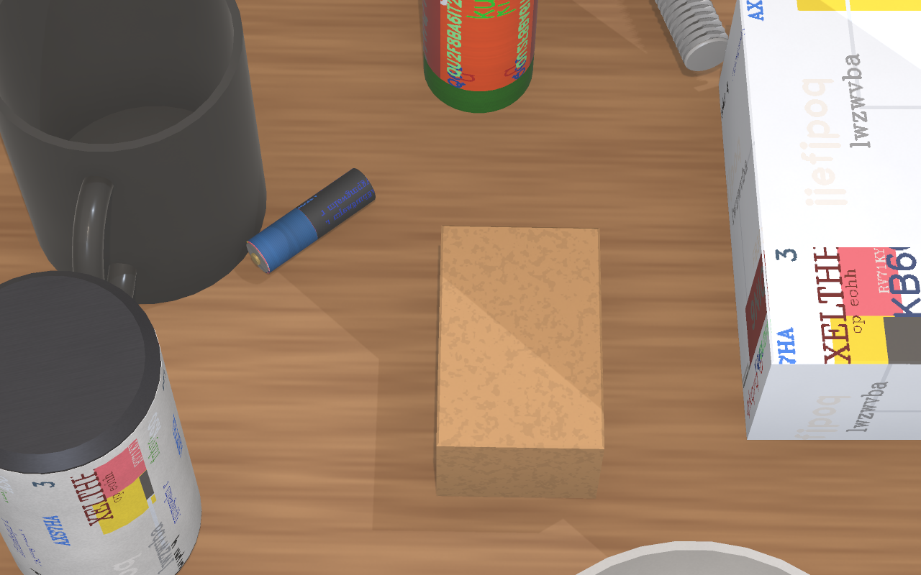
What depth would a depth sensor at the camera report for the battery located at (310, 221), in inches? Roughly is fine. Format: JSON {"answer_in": 29}
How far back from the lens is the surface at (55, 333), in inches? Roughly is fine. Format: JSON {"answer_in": 23}
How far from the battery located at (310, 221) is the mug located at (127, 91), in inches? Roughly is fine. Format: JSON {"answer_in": 4}
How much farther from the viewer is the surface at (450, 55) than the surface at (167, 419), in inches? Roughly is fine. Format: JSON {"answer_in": 5}
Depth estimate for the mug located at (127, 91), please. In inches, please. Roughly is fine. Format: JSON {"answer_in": 30}
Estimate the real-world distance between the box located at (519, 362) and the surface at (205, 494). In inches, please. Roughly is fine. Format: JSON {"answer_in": 5}
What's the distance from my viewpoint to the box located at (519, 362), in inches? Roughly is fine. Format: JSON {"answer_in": 26}
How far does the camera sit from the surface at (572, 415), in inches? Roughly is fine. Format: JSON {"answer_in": 26}
